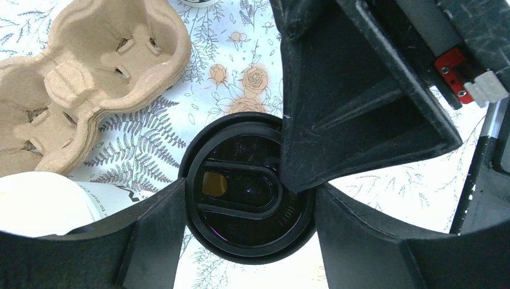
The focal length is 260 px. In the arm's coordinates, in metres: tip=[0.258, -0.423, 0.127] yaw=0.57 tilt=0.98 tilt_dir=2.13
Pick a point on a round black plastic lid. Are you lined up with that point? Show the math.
Round black plastic lid: at (250, 223)
Going straight down, the gripper lands at: (252, 179)
Offset right in the picture: about -0.002 m
Offset up in the picture: about -0.023 m
Picture right, in the arm's axes = (cos(yaw), sin(yaw)) = (cos(0.57), sin(0.57)) = (0.842, 0.540)
Picture up, in the arm's axes = (-sin(yaw), cos(yaw)) = (-0.540, 0.842)
Move = offset right * picture right + offset up * picture up = -0.002 * (0.842, 0.540) + (-0.023) * (-0.540, 0.842) = (0.011, -0.020) m
Goal = tip + move = (0.258, -0.423) + (0.011, -0.020) = (0.269, -0.443) m
Length of the move = sqrt(0.011^2 + (-0.020)^2) = 0.023 m
Lined up (within 0.02 m)? 0.023 >= 0.02, so no
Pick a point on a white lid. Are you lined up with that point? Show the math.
White lid: at (47, 206)
Going straight down, the gripper lands at: (252, 179)
Offset right in the picture: about -0.112 m
Offset up in the picture: about -0.014 m
Picture right, in the arm's axes = (cos(yaw), sin(yaw)) = (cos(0.57), sin(0.57)) = (0.842, 0.540)
Picture up, in the arm's axes = (-sin(yaw), cos(yaw)) = (-0.540, 0.842)
Move = offset right * picture right + offset up * picture up = -0.112 * (0.842, 0.540) + (-0.014) * (-0.540, 0.842) = (-0.087, -0.072) m
Goal = tip + move = (0.258, -0.423) + (-0.087, -0.072) = (0.171, -0.495) m
Length of the move = sqrt((-0.087)^2 + (-0.072)^2) = 0.113 m
Lined up (within 0.02 m)? 0.113 >= 0.02, so no
